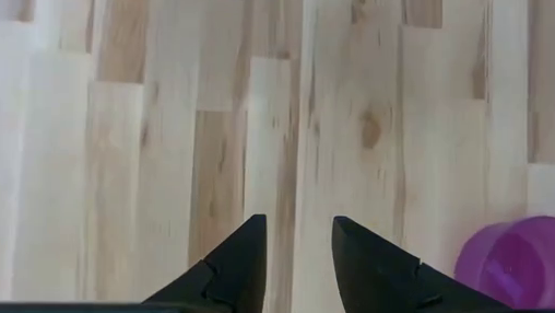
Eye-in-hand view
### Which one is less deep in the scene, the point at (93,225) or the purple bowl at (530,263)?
the point at (93,225)

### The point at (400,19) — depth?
13 inches

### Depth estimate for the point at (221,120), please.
12 inches

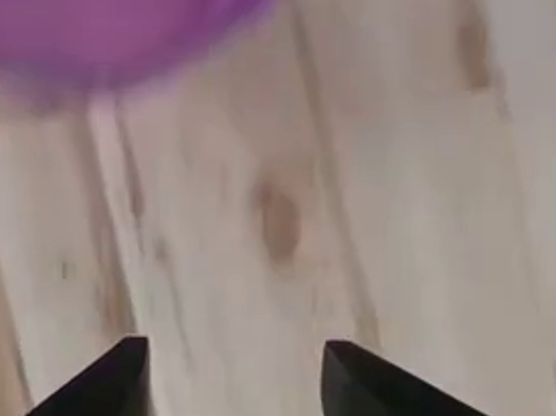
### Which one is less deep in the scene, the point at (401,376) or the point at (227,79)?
the point at (401,376)

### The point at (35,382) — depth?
9 inches

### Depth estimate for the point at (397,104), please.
12 inches

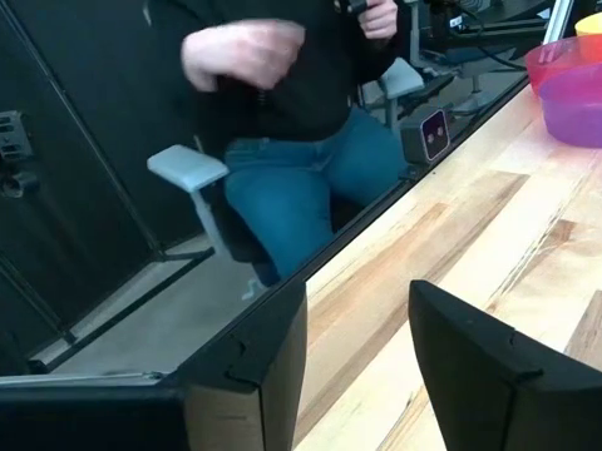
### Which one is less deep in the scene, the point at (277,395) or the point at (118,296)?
the point at (277,395)

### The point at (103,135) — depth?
66 inches

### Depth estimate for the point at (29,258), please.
68 inches

